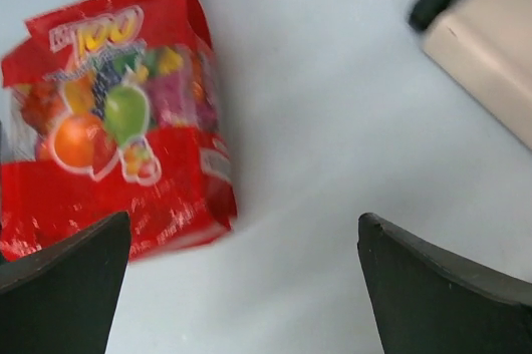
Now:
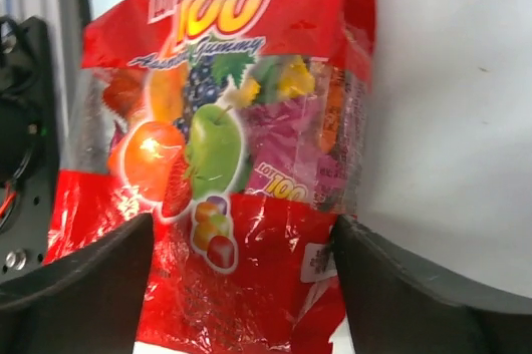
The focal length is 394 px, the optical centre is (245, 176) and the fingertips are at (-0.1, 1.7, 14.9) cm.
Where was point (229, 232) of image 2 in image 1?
[151, 154]
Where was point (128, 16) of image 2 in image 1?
[33, 47]
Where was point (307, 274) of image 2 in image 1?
[206, 166]
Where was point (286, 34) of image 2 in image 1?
[158, 36]
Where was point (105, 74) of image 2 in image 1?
[24, 91]
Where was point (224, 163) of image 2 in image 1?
[136, 117]
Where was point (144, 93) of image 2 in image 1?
[60, 98]
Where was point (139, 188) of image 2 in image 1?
[72, 160]
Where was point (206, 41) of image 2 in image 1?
[104, 50]
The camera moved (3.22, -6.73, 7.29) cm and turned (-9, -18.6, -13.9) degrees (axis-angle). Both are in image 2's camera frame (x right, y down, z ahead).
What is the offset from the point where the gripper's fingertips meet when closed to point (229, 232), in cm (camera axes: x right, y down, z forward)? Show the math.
Match in image 1: (151, 154)
Lens distortion: small
With the camera's turn undone = (151, 154) rotated by (9, 18.6, 13.9) degrees = (295, 85)
Parallax in y = 85 − 232 = -147 px
Pixels from centre = 85 − 176 = -91 px
Depth = (focal length × move down − pixels from centre × move ahead) / parallax = (394 × (-6.73) − (-91) × 7.29) / (-147) = (-2651.62 − (-663.39)) / (-147) = -1988.23 / (-147) = 13.5 cm
Right of the camera = (x − centre x) × depth / focal length = (229 − 245) × 13.5 / 394 = -0.5 cm
Down from the camera = (y − centre y) × depth / focal length = (232 − 176) × 13.5 / 394 = 1.9 cm
From the fingertips = (right, down, depth) − fingertips = (-0.5, 1.9, 13.5) − (-0.1, 1.7, 14.9) = (-0.4, 0.2, -1.4) cm
Would closing now pinch that exact spot? yes
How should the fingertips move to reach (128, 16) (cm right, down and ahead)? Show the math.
Match in image 1: (33, 47)
Lens distortion: small
With the camera's turn undone = (33, 47) rotated by (9, 18.6, 13.9) degrees = (210, -40)
Parallax in x = 210 − 128 = 82 px
Pixels from centre = 210 − 245 = -35 px
Depth = (focal length × move right − pixels from centre × move ahead) / parallax = (394 × 3.22 − (-35) × 7.29) / 82 = (1268.68 − (-255.15)) / 82 = 1523.83 / 82 = 18.6 cm
Right of the camera = (x − centre x) × depth / focal length = (128 − 245) × 18.6 / 394 = -5.5 cm
Down from the camera = (y − centre y) × depth / focal length = (16 − 176) × 18.6 / 394 = -7.6 cm
From the fingertips = (right, down, depth) − fingertips = (-5.5, -7.6, 18.6) − (-0.1, 1.7, 14.9) = (-5.4, -9.3, 3.7) cm
Would closing now pinch that exact spot? no
